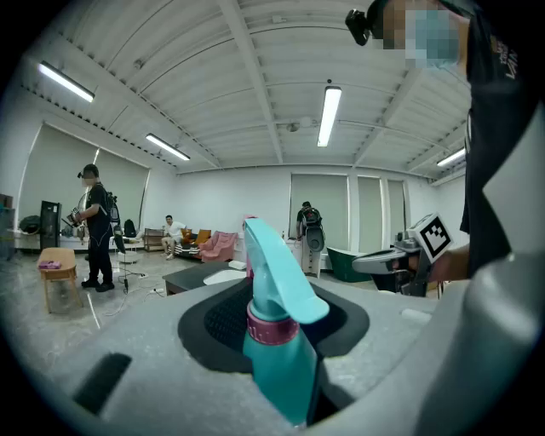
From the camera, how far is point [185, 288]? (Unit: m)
0.482m
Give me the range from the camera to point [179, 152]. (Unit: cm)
233.7cm
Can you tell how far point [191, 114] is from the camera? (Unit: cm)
170.3cm
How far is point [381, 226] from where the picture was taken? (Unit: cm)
287.2cm
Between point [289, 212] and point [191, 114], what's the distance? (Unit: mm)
2971mm
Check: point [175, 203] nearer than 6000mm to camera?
Yes
